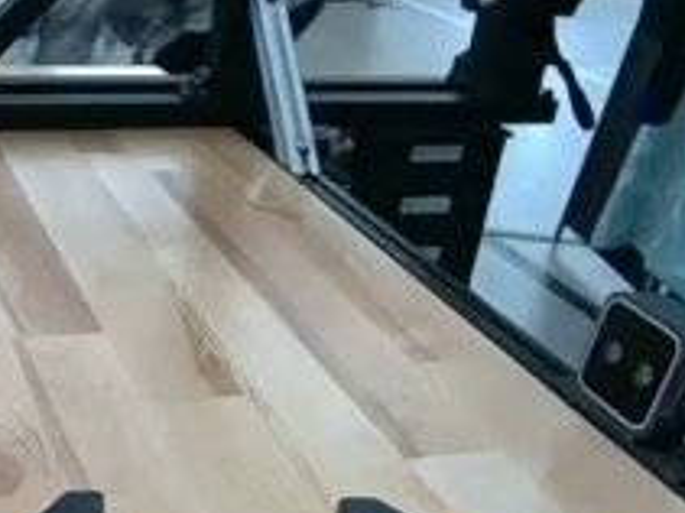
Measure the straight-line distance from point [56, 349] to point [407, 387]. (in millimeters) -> 141 millimeters
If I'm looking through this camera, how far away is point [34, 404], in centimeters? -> 37.2 centimeters
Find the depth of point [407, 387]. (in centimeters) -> 43.0 centimeters
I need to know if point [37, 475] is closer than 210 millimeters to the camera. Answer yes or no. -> no
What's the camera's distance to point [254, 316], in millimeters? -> 464 millimeters
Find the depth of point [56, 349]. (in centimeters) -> 40.9 centimeters
